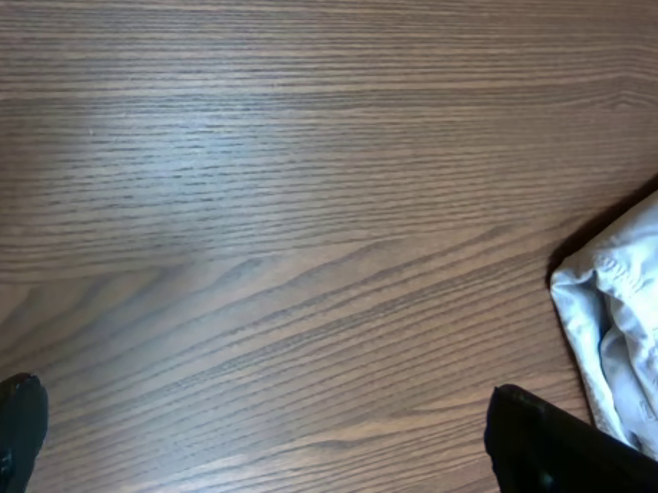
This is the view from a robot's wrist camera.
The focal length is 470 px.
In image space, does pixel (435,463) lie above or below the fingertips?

below

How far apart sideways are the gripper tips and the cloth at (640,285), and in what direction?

right: 0.26 meters

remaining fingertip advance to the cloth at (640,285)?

0.21 meters

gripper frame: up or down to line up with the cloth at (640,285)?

down

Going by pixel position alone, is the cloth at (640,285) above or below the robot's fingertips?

above

